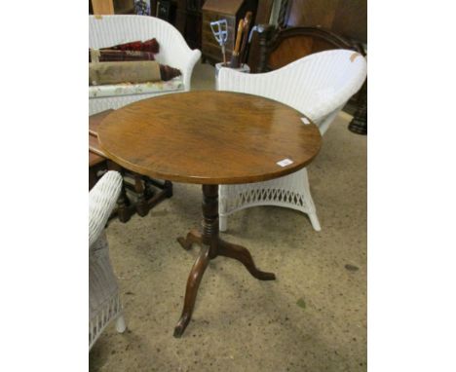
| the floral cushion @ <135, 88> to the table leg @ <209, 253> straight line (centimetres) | 113.7 |
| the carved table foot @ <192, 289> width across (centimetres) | 4.0 |
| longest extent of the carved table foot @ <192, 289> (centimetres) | 34.3 |
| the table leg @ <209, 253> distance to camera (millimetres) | 1376 |
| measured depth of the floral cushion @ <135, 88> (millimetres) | 2030 |
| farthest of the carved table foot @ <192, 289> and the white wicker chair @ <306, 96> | white wicker chair |
